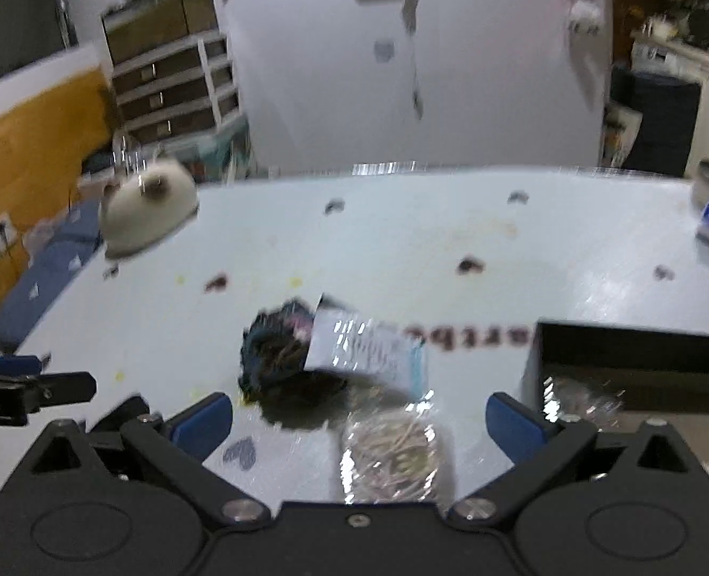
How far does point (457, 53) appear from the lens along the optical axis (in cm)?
95.2

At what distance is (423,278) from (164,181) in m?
0.42

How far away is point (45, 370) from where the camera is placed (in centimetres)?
38.0

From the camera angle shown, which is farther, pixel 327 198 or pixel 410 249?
pixel 327 198

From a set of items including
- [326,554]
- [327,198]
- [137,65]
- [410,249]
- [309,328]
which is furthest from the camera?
[137,65]

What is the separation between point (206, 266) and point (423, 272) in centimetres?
27.4

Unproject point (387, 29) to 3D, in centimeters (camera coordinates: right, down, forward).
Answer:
(8.9, -73.1, 94.5)

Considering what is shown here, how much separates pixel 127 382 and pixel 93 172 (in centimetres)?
105.5

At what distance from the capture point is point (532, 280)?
0.38m

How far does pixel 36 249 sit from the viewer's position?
2.915 ft

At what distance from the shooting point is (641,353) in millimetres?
233

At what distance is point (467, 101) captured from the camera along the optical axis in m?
1.04

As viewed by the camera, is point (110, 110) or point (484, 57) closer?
point (484, 57)

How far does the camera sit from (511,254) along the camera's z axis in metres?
0.41

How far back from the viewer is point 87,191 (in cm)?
105.3

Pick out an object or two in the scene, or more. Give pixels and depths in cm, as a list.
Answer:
- white tabletop (407, 248): 45.0 cm

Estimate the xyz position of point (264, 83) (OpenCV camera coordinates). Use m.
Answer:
(-0.284, -0.645, 1.110)

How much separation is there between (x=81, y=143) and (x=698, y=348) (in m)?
1.57
